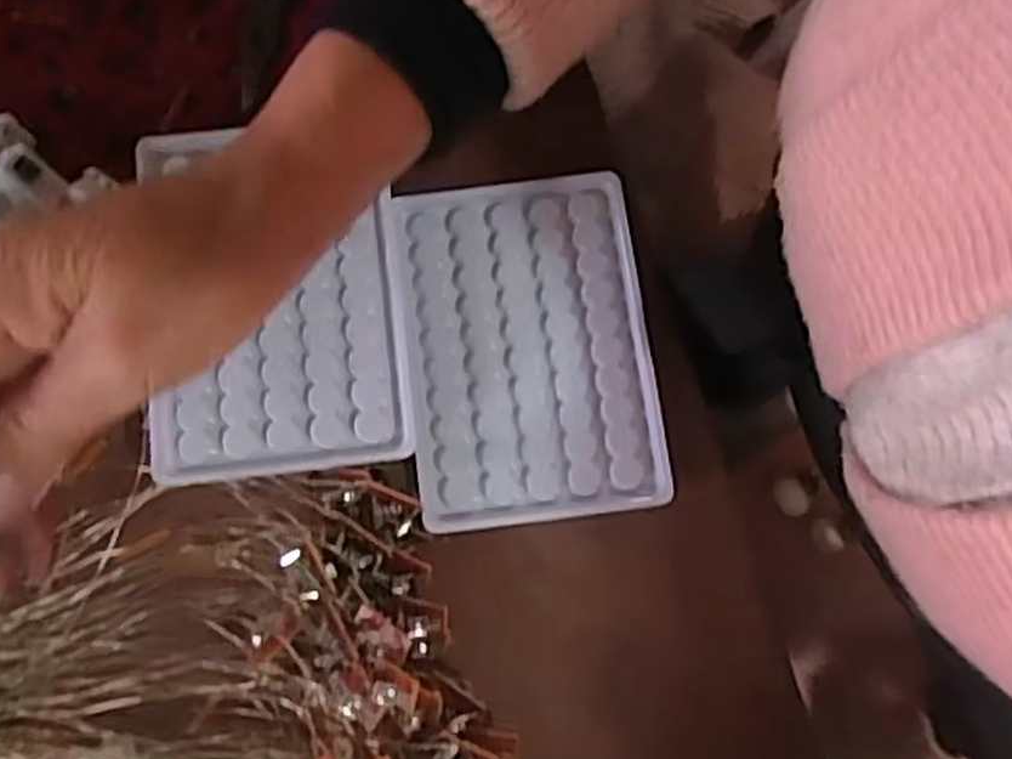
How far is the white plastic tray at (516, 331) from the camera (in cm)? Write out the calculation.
Opposite edges: (504, 184), (550, 521)
Actual size ≈ 13.4 cm
Size in pixels = √((550 − 504)² + (521 − 184)²) = 340 px
Focal length ≈ 910 px
Distance = focal length × actual size / size in pixels = 910 × 13.4 / 340 = 35.9 cm
